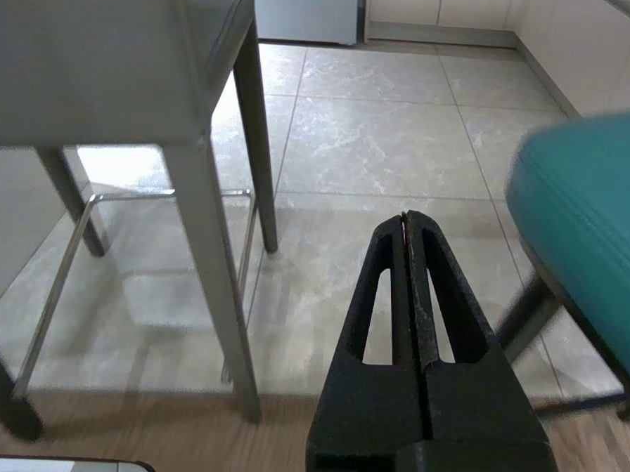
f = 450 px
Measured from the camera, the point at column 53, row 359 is 90.1 cm away.
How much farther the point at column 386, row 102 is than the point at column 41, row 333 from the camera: 94.3 cm.
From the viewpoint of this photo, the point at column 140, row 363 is 89.1 cm away.
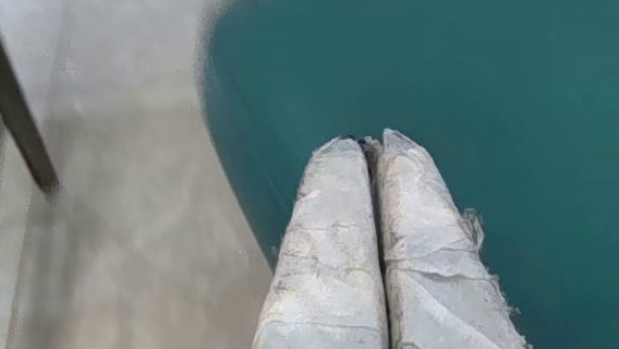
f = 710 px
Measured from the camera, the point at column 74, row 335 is 91.2 cm away.
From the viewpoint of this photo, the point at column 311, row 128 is 27.2 cm away.
